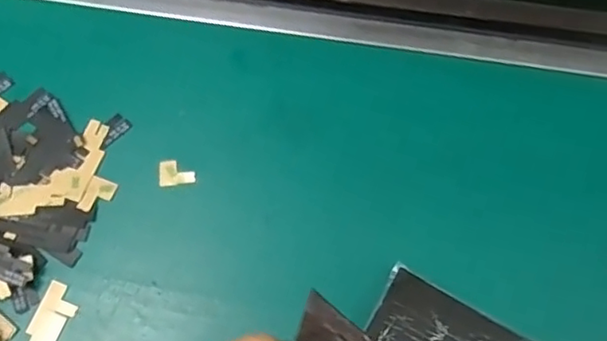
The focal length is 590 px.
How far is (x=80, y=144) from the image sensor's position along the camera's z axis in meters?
0.305

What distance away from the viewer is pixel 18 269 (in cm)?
27.8

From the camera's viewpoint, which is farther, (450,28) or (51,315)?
(450,28)

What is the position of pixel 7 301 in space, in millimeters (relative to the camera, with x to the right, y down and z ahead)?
(-139, 62, 279)

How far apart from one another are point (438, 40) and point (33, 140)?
220 mm

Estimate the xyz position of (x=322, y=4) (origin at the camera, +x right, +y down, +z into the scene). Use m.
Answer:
(0.010, -0.093, 0.331)

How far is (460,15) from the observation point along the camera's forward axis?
1.077 feet

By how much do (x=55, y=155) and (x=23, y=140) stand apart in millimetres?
21

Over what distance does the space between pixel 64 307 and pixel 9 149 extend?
3.48 inches

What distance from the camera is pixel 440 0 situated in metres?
0.336

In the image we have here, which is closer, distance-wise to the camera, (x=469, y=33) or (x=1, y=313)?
(x=1, y=313)

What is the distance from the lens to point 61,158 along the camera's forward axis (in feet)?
0.992

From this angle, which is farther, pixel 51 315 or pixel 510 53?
pixel 510 53

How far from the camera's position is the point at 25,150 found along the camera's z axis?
0.306 m

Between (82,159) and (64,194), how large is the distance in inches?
0.77

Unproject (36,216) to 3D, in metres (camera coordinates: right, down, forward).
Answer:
(-0.131, 0.023, 0.292)

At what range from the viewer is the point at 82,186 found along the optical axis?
29.7cm

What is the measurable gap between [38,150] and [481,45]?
238 millimetres

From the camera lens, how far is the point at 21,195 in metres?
0.295

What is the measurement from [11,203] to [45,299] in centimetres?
5.1

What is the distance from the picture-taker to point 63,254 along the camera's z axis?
0.286 metres
